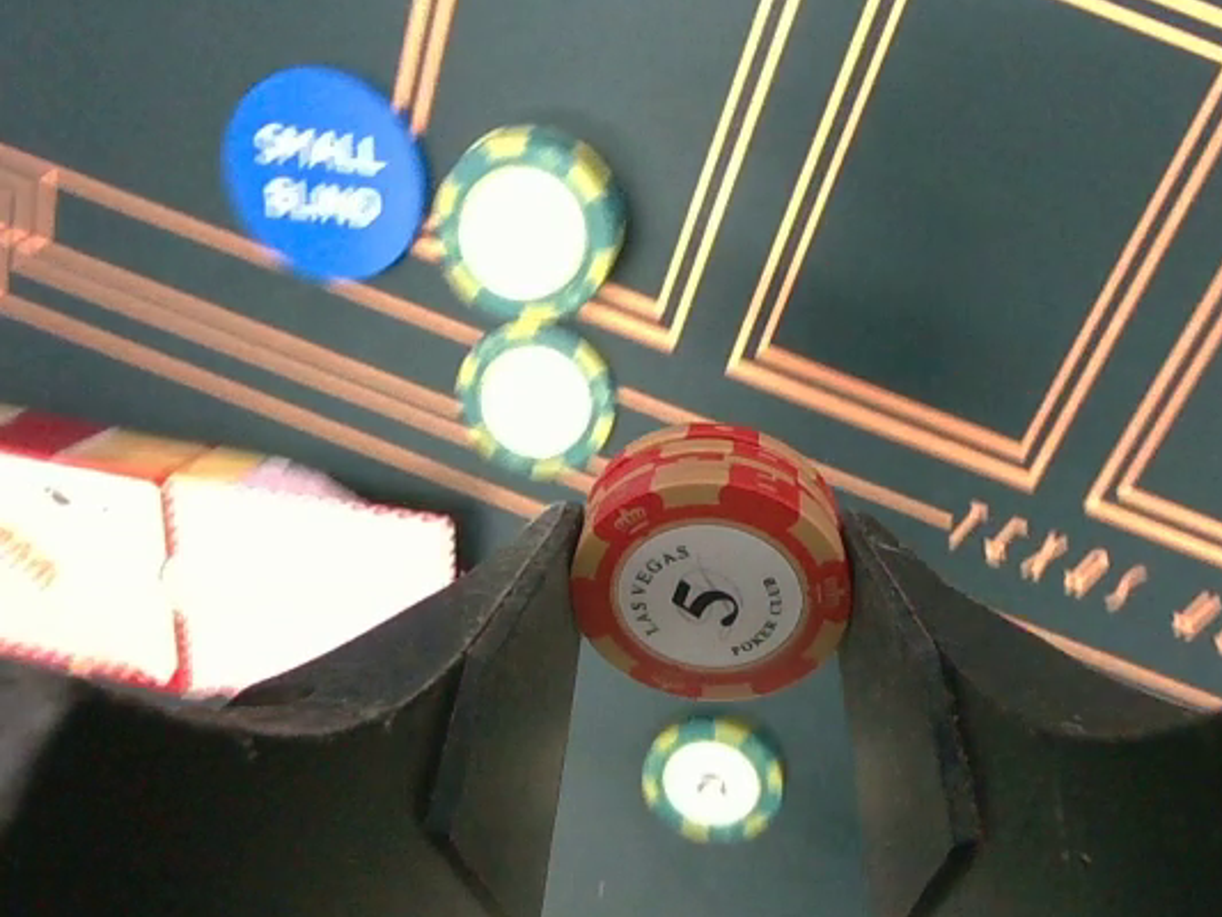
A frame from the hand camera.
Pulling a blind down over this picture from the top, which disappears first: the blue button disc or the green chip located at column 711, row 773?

The blue button disc.

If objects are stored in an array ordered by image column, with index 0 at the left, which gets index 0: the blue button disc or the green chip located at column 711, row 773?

The blue button disc.

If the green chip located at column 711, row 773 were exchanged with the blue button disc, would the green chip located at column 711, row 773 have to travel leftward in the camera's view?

Yes.

